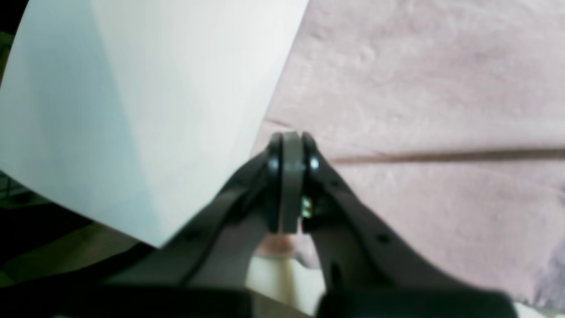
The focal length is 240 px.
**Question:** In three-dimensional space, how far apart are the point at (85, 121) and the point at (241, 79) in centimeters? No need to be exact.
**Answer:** 12

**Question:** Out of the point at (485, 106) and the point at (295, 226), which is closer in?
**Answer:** point at (295, 226)

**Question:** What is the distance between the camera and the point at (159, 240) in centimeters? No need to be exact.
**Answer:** 17

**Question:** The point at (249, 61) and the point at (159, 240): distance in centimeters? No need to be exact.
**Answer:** 14

